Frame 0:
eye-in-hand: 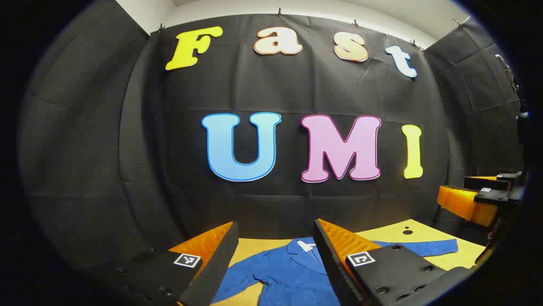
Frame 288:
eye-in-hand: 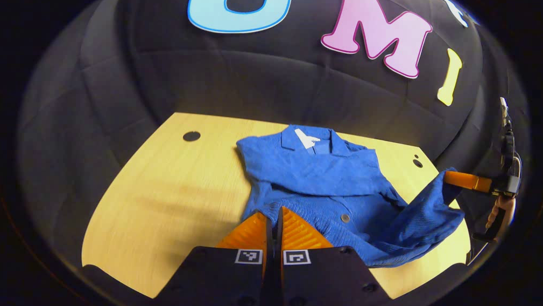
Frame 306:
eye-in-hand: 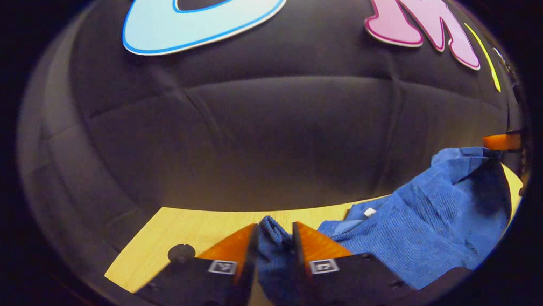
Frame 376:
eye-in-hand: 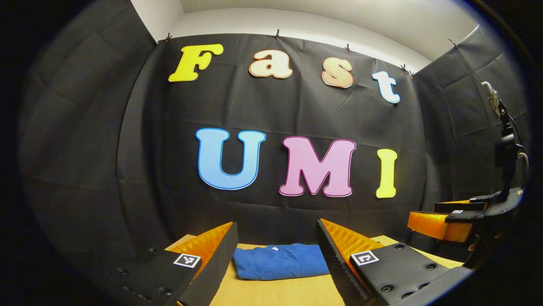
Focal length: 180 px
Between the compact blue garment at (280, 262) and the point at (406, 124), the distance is 1.107 meters.
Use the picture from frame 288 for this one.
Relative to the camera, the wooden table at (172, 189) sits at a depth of 0.322 meters.
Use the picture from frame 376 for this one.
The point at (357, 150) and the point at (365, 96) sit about 0.390 meters from each other.
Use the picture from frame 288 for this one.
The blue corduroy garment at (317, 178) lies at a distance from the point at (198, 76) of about 0.497 meters.
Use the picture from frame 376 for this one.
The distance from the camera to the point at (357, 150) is 0.798 meters.
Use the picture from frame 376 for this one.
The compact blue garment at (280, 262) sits 0.556 meters from the camera.
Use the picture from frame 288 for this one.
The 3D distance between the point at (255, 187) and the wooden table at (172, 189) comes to 0.182 meters.
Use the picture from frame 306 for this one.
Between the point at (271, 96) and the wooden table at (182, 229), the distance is 0.319 meters.
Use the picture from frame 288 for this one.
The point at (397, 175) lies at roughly 0.463 meters from the camera.
